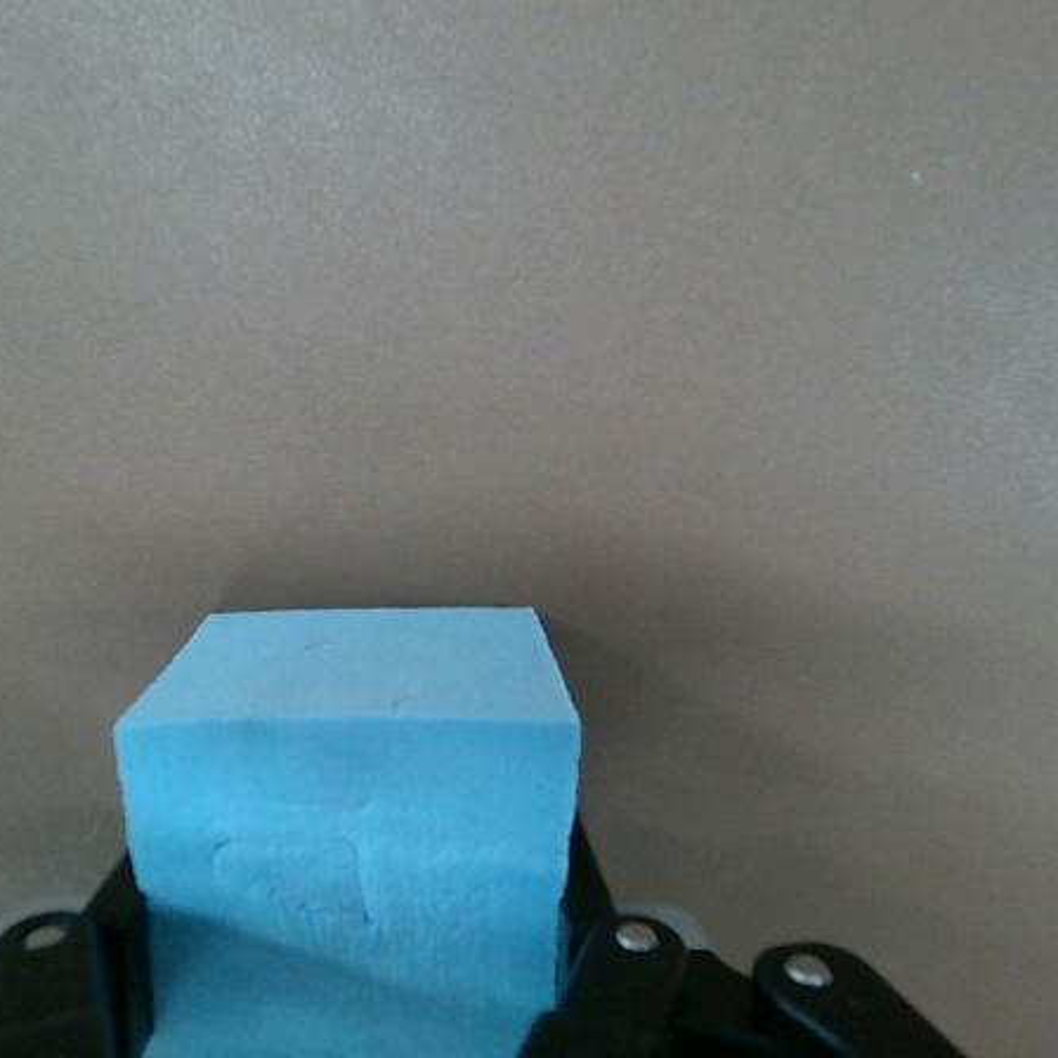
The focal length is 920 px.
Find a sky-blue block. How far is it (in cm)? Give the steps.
Location: (348, 780)
Endpoints: (128, 833), (567, 833)
Apparent span = 567 − 128 = 439 px
Actual span ≈ 5.9 cm
Depth = focal length × actual span / apparent span = 920 × 5.9 / 439 = 12.4 cm
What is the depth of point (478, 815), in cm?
12.2
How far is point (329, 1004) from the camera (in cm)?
12.8
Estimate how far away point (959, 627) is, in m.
0.174
